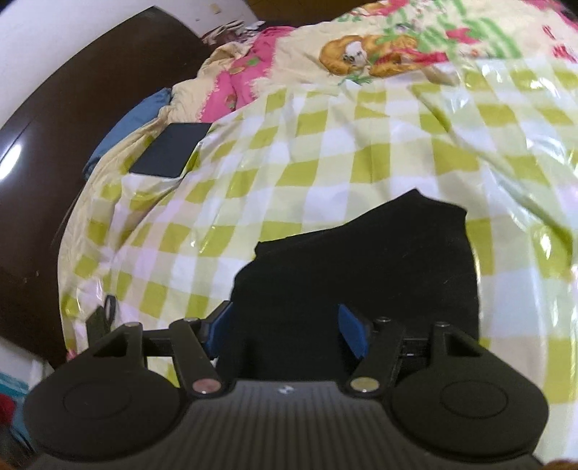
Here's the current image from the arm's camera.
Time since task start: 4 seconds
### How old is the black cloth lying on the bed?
Can't tell from the photo.

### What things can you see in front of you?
I see a bed with a checked cover, a crumpled black cloth, a flat dark object, a floral fabric, a bit of blue fabric, a dark wooden panel and my own gripper.

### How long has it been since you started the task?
4 seconds

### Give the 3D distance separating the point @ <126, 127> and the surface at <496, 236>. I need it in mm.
Approximately 883 millimeters.

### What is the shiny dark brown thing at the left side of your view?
It looks like the dark wooden headboard or end panel of the bed.

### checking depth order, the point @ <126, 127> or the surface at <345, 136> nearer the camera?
The nearer one is the surface at <345, 136>.

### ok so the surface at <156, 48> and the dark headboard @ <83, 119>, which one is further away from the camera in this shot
My answer is the surface at <156, 48>.

